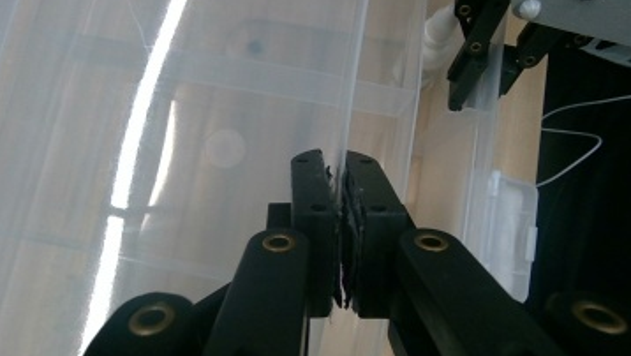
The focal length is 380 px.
Operator: farther from camera: pixel column 437, row 20 or pixel column 434, row 129?
Robot: pixel column 434, row 129
Operator: Is it pixel column 210, row 307 or pixel column 568, row 282 that's closer to the camera?
Robot: pixel column 210, row 307
Operator: Estimate the camera's range to pixel column 610, row 78.
Robot: 34.7 centimetres
Operator: How far is pixel column 104, row 355 away from pixel column 437, row 20?
Robot: 24.6 centimetres
